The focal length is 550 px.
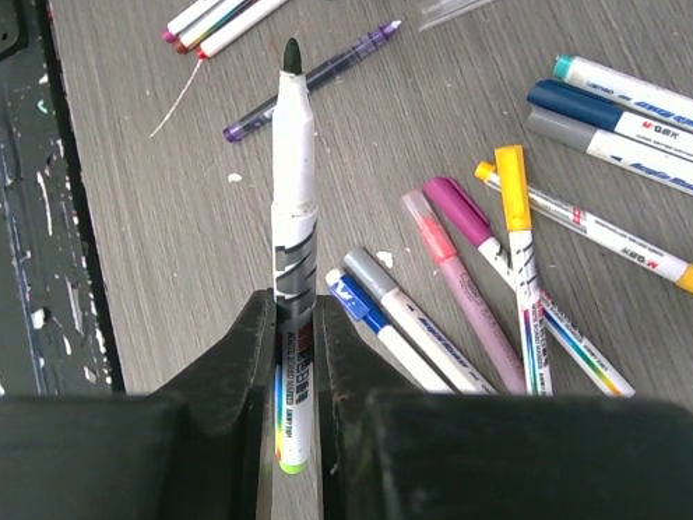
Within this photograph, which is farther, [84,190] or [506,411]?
[84,190]

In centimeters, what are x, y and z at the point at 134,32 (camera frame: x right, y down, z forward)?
(-14.5, -15.6, 36.0)

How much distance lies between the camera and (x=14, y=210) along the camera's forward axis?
1.271 ft

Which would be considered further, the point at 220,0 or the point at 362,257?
the point at 220,0

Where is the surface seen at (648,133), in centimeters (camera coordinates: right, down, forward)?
(13.4, -5.6, 25.1)

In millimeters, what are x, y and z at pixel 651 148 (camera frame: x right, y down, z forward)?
(135, -49, 250)

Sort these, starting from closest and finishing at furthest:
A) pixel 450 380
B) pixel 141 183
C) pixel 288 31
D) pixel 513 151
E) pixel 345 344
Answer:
pixel 345 344 → pixel 513 151 → pixel 450 380 → pixel 288 31 → pixel 141 183

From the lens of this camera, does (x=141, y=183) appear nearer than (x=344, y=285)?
No

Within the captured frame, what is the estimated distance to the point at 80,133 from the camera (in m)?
0.372

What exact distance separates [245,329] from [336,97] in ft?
0.743

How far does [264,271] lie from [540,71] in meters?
0.181

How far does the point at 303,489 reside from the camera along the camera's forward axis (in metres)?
0.308

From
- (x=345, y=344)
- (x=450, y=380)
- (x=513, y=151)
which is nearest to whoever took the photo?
(x=345, y=344)

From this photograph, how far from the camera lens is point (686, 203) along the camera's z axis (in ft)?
0.834

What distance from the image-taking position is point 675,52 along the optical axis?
0.257 meters

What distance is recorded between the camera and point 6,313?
15.11 inches

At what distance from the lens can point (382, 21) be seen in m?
0.304

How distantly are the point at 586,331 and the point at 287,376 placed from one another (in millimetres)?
184

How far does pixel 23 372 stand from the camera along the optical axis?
37.6cm

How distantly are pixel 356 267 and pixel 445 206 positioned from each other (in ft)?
0.181

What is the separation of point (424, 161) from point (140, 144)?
0.624 ft

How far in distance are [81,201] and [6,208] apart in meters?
0.067

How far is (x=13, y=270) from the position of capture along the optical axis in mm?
384
